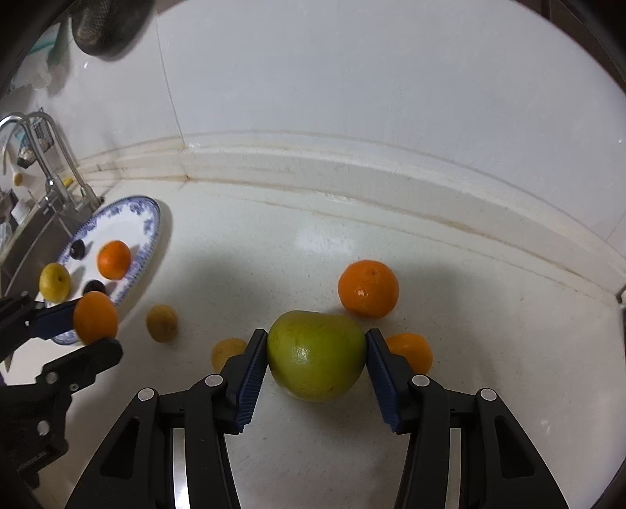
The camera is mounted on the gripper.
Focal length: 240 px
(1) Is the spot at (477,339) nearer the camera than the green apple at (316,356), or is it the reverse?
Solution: Closer: the green apple at (316,356)
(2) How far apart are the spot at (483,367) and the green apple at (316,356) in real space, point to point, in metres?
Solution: Approximately 0.135 m.
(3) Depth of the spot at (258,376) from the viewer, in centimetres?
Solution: Looks like 9.1 cm.
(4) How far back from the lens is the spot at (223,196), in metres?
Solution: That's 0.255 m.
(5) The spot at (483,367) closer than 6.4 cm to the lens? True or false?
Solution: False
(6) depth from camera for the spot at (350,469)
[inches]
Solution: Estimated at 4.1 in.
